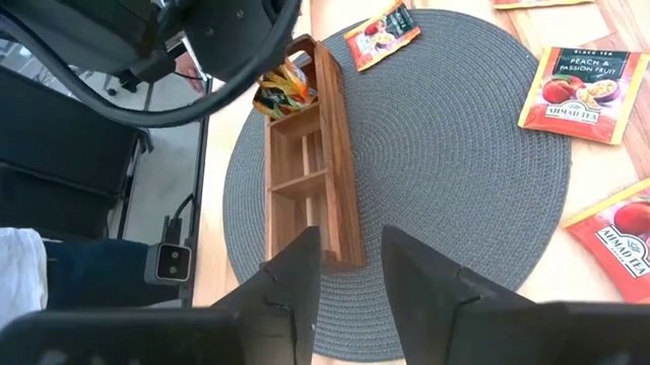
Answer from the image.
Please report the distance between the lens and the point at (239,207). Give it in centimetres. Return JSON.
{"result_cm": 41.5}

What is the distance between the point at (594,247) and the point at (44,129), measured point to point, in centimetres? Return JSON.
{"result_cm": 239.3}

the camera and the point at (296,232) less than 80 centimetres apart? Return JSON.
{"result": true}

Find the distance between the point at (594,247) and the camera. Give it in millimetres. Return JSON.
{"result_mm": 216}

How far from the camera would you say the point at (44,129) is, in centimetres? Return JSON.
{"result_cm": 182.3}

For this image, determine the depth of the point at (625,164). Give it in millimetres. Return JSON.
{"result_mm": 224}

